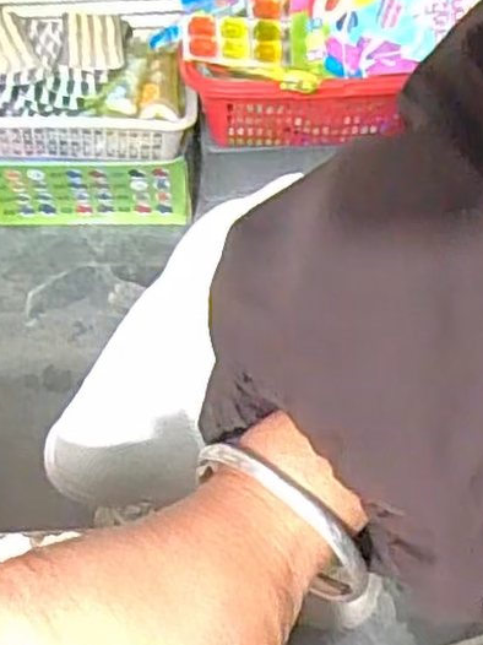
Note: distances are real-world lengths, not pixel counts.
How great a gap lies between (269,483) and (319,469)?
15 mm

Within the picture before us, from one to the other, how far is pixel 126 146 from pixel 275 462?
0.698 m

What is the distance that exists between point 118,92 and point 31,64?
0.342ft

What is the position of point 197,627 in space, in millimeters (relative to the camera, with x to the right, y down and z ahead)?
(-11, 76, 209)

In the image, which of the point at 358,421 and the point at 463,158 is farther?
the point at 463,158

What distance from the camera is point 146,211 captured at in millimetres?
981

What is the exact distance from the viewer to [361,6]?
840 millimetres

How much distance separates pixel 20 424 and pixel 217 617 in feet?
2.178

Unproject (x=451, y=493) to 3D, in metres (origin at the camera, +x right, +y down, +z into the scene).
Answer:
(0.053, 0.044, 0.222)

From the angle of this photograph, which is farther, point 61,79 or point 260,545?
point 61,79

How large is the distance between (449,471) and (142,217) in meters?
0.802

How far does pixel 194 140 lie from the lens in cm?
90.9

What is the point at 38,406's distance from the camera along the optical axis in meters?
0.851

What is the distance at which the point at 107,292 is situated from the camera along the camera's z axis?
936 mm

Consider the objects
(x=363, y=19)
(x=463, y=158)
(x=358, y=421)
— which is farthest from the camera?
(x=363, y=19)

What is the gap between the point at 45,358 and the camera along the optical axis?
2.896 feet

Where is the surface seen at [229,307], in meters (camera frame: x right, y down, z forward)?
(-0.004, -0.004, 0.241)

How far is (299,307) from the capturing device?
23.7 cm

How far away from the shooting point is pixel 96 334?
91.0 cm

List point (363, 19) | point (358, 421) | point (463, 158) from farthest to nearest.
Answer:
point (363, 19), point (463, 158), point (358, 421)

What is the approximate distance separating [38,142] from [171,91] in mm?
158

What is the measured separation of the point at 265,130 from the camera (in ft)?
3.051
